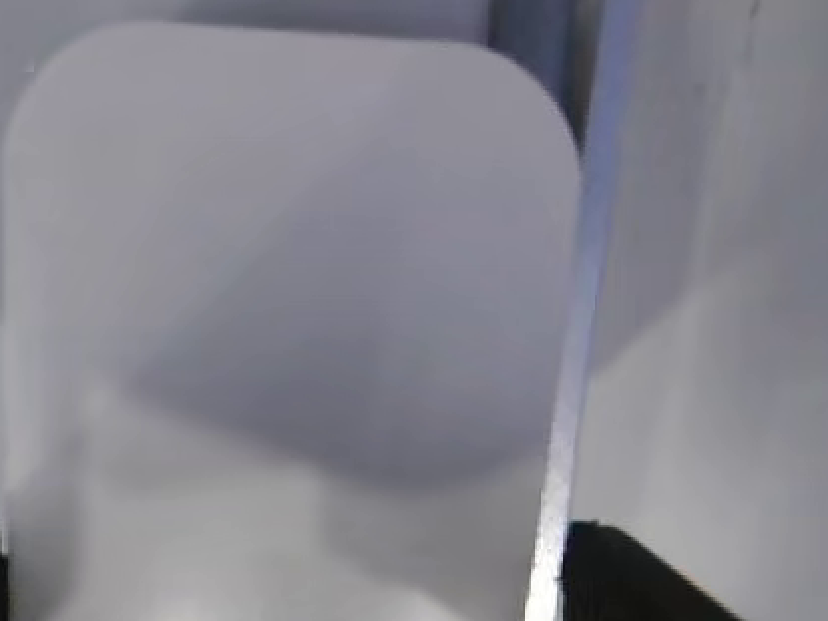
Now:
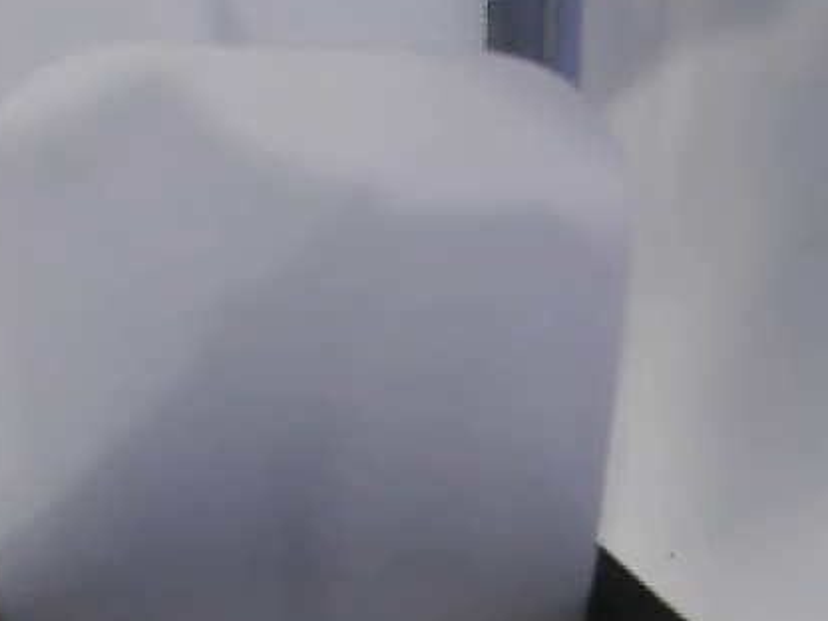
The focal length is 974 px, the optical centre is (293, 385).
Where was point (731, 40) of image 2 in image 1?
[785, 199]
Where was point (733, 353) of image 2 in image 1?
[739, 587]
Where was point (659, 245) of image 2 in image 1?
[659, 454]
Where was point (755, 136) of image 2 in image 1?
[800, 326]
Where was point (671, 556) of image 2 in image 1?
out of view
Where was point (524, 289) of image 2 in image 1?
out of view
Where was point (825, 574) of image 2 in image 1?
out of view
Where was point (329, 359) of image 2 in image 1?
out of view
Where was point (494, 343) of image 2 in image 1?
out of view
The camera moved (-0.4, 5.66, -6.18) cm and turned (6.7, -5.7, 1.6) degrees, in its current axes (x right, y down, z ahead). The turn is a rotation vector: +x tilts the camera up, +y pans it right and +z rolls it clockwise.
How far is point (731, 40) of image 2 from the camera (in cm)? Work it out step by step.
Match in image 1: (785, 199)
Lens distortion: small
With the camera's turn undone = (785, 199) rotated by (-6.7, 5.7, -1.6) degrees = (900, 292)
Shift in y = 292 - 40 = 252 px
Pixels from centre = 292 - 385 = -93 px
Depth = (focal length * move down - pixels from centre * move ahead) / shift = (974 * 5.66 - (-93) * (-6.18)) / 252 = (5512.84 - 574.74) / 252 = 4938.1 / 252 = 19.6 cm
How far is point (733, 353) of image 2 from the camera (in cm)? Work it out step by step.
Match in image 1: (739, 587)
Lens distortion: small
With the camera's turn undone = (739, 587) rotated by (-6.7, 5.7, -1.6) degrees = (887, 709)
Shift in y = 709 - 353 = 356 px
Pixels from centre = 709 - 385 = 324 px
Depth = (focal length * move down - pixels from centre * move ahead) / shift = (974 * 5.66 - 324 * (-6.18)) / 356 = (5512.84 - (-2002.32)) / 356 = 7515.16 / 356 = 21.1 cm
